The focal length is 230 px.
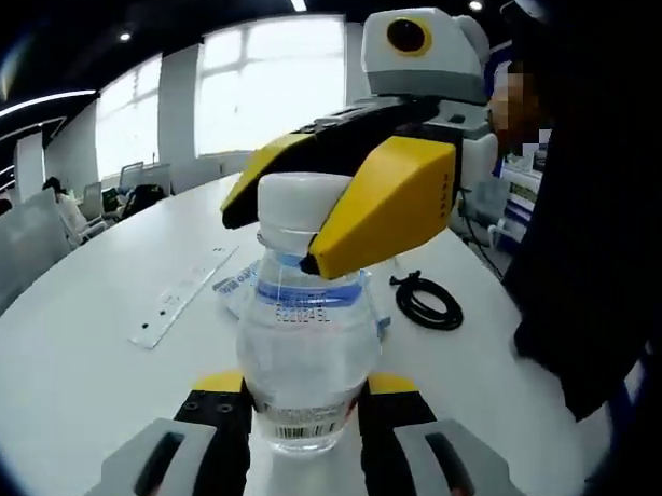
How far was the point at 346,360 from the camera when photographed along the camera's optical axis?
0.227ft

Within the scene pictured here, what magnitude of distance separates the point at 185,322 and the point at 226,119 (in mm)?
2777

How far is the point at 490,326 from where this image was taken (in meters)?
0.262

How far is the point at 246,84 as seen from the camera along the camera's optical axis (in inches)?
79.40

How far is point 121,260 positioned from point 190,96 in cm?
284.1

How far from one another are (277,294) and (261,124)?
8.874ft

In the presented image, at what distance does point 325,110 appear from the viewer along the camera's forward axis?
6.908 feet

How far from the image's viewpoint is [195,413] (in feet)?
0.179

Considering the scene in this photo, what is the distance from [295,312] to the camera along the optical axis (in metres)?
0.064

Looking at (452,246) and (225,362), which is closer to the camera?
(225,362)

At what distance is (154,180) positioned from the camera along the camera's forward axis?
246.0cm

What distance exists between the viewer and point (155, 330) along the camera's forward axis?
0.228 meters

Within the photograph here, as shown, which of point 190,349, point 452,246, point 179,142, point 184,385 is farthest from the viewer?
point 179,142

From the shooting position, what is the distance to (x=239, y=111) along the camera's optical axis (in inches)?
85.74

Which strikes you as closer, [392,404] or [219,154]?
[392,404]

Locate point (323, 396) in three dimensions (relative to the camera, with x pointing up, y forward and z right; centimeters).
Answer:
(-5.2, 6.9, -0.2)

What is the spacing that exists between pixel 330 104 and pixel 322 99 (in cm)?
9.4

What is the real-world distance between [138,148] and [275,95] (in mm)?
2318

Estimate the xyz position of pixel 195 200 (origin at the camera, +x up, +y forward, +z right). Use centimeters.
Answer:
(21.8, 85.1, -57.7)

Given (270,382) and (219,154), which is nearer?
(270,382)

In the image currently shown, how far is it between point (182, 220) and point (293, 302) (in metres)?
0.722

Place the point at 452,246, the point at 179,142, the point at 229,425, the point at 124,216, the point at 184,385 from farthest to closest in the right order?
the point at 179,142 → the point at 124,216 → the point at 452,246 → the point at 184,385 → the point at 229,425

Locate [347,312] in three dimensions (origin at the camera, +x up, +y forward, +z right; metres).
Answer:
(-0.020, 0.069, 0.005)
